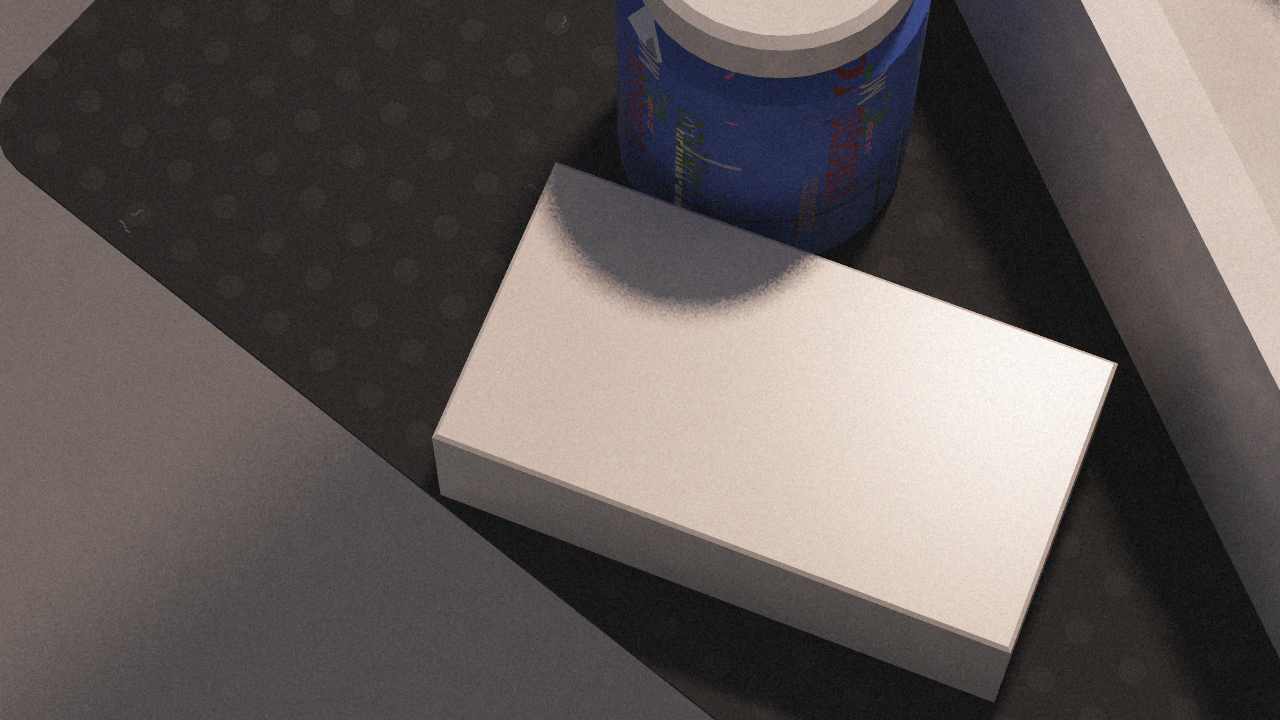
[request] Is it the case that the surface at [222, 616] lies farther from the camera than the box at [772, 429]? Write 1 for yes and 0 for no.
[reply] 1
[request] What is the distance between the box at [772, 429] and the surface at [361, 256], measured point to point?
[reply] about 0.104m
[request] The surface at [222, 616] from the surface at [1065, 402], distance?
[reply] about 0.999m
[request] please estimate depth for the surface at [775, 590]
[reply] about 0.671m
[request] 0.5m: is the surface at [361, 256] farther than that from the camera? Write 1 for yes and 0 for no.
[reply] 1
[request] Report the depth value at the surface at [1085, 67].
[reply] about 0.669m
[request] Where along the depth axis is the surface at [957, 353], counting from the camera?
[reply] about 0.674m
